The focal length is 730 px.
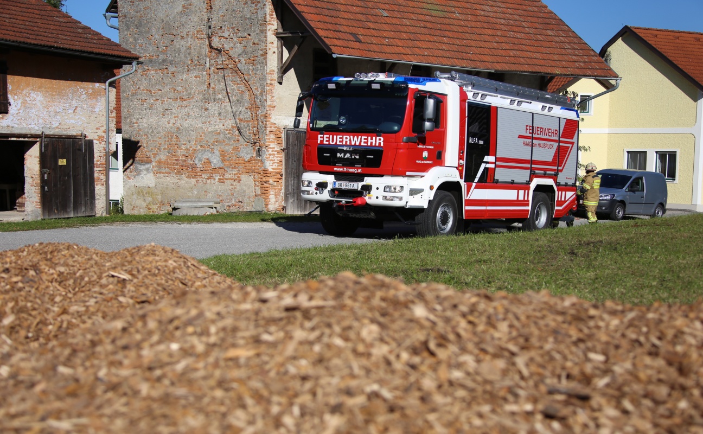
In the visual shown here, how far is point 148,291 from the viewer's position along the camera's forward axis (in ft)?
20.1

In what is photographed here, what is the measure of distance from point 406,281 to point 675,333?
3946 mm

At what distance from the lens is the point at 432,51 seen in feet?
70.1

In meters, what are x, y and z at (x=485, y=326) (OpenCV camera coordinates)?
(0.80, 0.66, 4.38)

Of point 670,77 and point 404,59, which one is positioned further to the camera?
point 670,77

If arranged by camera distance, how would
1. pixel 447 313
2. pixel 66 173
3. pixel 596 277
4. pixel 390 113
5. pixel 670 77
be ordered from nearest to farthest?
pixel 447 313
pixel 596 277
pixel 390 113
pixel 66 173
pixel 670 77

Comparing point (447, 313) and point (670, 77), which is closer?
point (447, 313)

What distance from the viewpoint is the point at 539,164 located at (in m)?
16.2

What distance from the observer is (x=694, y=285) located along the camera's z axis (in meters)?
7.94

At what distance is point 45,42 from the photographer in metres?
18.1

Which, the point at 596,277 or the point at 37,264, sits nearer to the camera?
the point at 37,264

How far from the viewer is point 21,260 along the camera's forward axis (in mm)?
6613

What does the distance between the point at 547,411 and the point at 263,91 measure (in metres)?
17.3

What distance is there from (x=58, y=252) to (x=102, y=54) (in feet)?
44.8

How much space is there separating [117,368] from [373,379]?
1.37 meters

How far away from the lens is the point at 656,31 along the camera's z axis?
35031mm

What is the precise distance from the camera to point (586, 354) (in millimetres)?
4223

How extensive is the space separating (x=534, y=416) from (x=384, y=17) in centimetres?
1918

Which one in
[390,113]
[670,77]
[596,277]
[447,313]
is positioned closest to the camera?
[447,313]

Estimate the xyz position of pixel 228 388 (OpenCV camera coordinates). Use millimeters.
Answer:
(-621, 861, 3666)

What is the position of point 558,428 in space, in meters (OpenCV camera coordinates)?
(1.03, 1.04, 3.60)

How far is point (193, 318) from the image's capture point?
4297 mm

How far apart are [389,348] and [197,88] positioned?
18.8 metres
